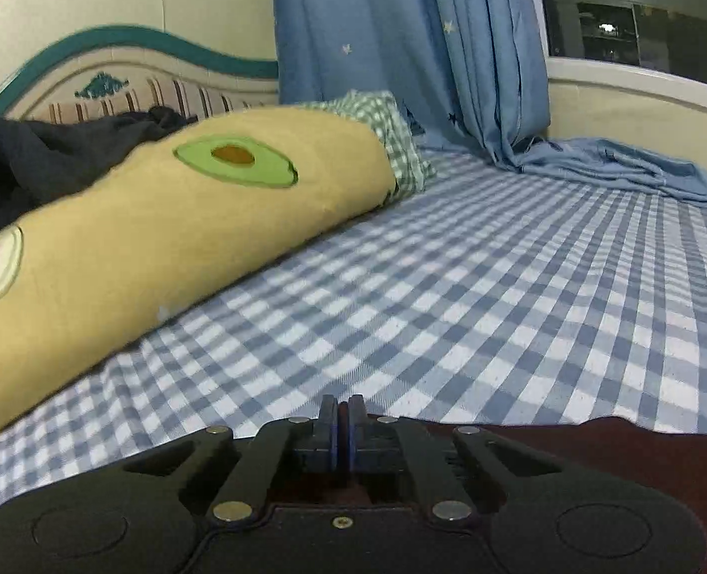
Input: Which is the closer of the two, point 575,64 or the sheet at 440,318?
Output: The sheet at 440,318
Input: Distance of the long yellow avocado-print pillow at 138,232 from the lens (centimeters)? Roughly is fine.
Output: 30cm
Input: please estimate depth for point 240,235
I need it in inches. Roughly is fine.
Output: 15in
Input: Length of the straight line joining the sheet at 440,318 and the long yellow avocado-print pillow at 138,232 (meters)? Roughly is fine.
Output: 0.28m
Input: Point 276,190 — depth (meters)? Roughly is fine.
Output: 0.41m
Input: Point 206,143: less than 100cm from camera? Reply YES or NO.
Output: YES
